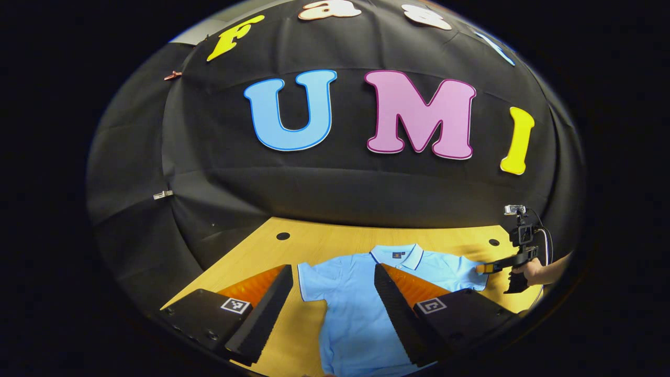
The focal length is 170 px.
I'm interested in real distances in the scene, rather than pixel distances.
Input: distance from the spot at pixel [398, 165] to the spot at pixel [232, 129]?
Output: 60 centimetres
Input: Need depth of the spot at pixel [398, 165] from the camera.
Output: 47 centimetres
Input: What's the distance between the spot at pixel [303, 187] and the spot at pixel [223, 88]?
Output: 58 centimetres
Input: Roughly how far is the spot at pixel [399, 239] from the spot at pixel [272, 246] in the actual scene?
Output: 44 centimetres
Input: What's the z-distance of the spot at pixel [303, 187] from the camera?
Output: 58 centimetres
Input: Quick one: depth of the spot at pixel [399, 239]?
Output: 53 centimetres
